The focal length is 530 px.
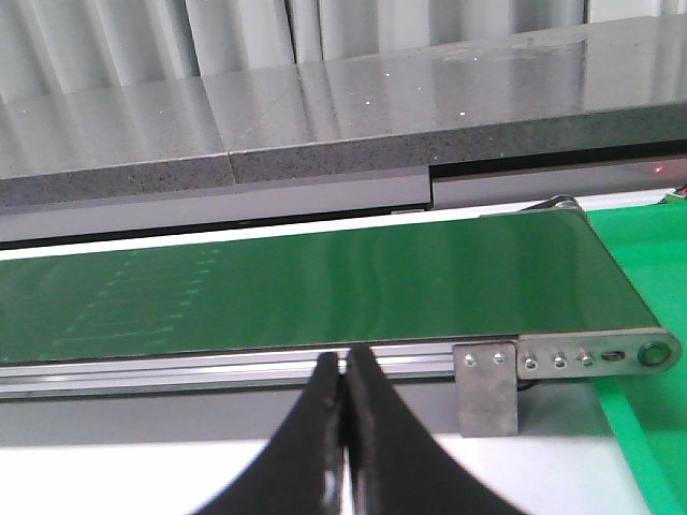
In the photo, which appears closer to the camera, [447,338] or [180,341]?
[447,338]

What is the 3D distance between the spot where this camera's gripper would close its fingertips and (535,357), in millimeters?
202

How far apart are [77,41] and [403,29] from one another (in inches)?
29.54

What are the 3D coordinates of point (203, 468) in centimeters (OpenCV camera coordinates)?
(-8.6, 14.0, 33.4)

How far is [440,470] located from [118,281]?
0.391 metres

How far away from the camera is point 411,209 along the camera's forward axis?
2.058ft

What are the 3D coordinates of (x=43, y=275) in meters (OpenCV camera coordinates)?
(-0.246, 0.025, 0.442)

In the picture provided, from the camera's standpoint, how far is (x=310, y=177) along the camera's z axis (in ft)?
1.976

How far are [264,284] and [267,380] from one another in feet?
0.252

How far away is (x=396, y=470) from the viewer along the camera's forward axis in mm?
70

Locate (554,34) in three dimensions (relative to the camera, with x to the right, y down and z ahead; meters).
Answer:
(0.404, -0.396, 1.005)

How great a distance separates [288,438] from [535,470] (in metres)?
0.267

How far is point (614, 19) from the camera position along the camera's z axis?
3.527 feet

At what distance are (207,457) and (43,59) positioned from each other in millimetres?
1273

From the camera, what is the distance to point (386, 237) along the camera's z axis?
1.362 feet

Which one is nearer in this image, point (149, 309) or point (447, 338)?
point (447, 338)

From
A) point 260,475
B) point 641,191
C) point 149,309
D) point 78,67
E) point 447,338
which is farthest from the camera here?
point 78,67

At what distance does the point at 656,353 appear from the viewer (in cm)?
28.0

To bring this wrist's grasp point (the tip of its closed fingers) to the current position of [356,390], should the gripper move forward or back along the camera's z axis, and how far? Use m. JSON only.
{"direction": "back", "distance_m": 0.024}

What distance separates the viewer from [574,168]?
0.582m

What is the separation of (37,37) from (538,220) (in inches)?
51.16

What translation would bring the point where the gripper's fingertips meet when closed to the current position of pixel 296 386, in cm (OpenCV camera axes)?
(-3.3, 6.7, 25.5)

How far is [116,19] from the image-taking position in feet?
3.890

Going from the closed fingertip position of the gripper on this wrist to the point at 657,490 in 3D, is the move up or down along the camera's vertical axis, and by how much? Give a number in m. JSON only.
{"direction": "down", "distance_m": 0.081}

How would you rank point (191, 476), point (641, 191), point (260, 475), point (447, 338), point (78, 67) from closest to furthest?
point (260, 475) < point (447, 338) < point (191, 476) < point (641, 191) < point (78, 67)

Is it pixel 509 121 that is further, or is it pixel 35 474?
pixel 509 121

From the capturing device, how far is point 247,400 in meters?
0.383
